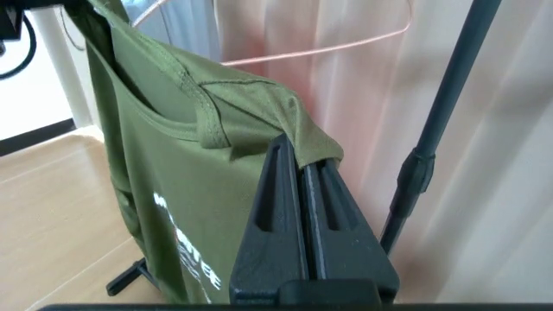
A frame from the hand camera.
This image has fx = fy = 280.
1. Distance of the point at (462, 225) from the lens?
(A) 198 cm
(B) 31 cm
(C) 57 cm
(D) 106 cm
(C) 57 cm
2. Check which of the point at (524, 168) and the point at (502, 232) is farther from the camera.
(A) the point at (524, 168)
(B) the point at (502, 232)
(B) the point at (502, 232)
3. In terms of distance from the camera, by what margin does the point at (42, 248) exceed the point at (304, 60)?
(A) 416 cm
(B) 44 cm
(C) 196 cm
(D) 93 cm
(B) 44 cm
4. What's the camera's distance to the point at (480, 213)?
(A) 553 cm
(B) 54 cm
(C) 117 cm
(D) 254 cm
(B) 54 cm
